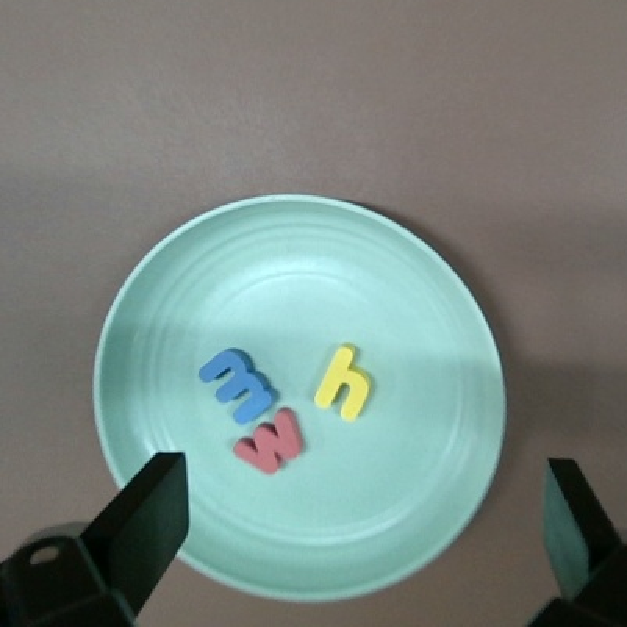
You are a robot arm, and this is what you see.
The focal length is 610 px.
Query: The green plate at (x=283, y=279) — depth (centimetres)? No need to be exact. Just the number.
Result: 30
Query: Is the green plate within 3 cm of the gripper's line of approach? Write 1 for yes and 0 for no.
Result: 0
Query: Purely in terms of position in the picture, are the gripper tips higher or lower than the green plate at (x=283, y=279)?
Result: lower
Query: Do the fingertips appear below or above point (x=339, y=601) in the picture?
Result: above
